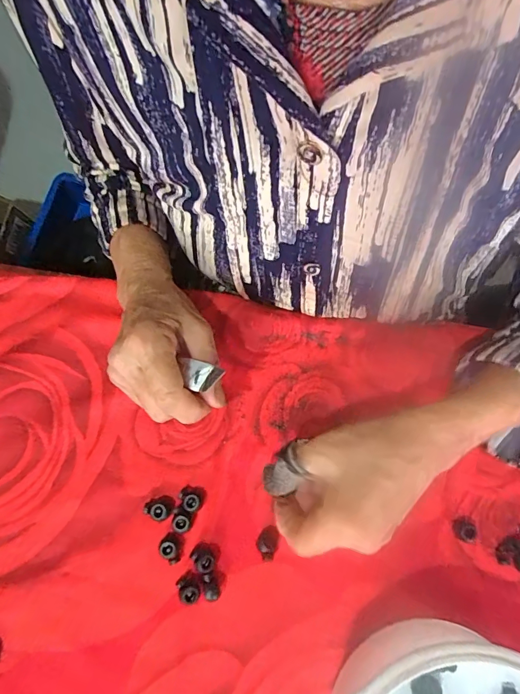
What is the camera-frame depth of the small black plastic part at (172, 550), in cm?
29.8
